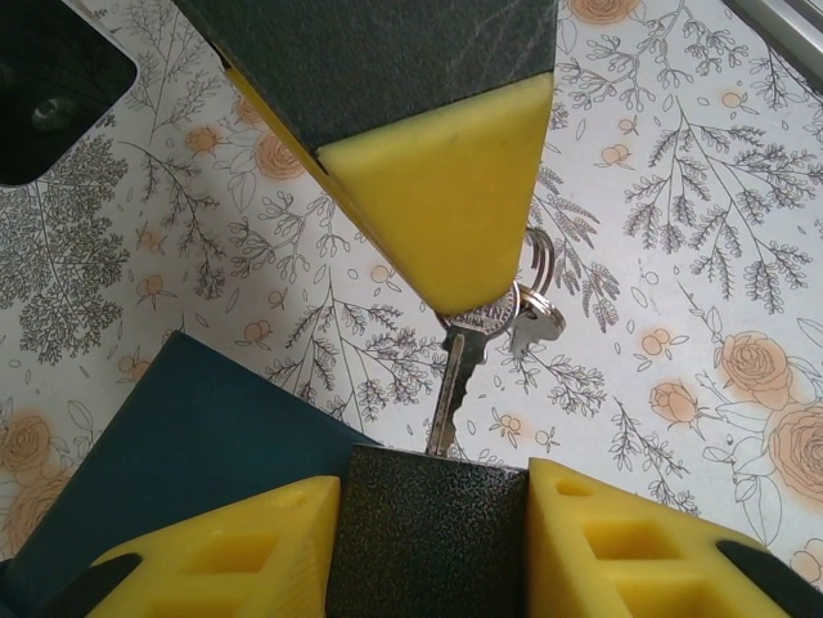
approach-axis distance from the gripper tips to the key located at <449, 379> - 1.7 cm
